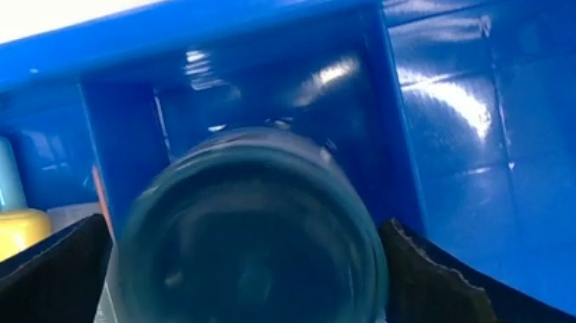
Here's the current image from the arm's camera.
- If the gripper moved left, as seen from its wrist camera, would that carry it toward the yellow highlighter @ (7, 232)?
- Yes
- Would taping a card over the right half of the image leave the yellow highlighter @ (7, 232) mostly uncovered?
- Yes
